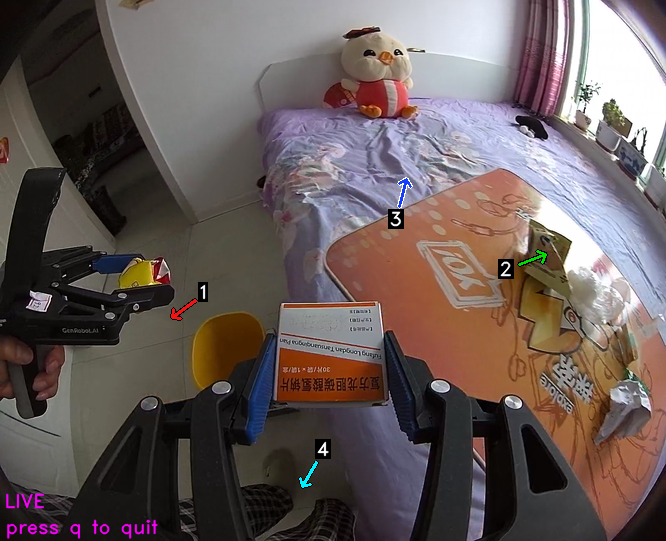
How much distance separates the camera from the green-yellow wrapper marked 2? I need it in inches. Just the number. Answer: 7.3
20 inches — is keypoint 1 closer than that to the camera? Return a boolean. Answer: false
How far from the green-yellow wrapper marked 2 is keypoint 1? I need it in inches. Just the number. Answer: 53.1
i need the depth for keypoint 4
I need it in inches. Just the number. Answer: 24.9
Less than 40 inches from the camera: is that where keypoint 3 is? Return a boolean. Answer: true
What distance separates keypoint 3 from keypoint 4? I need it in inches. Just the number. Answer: 41.1
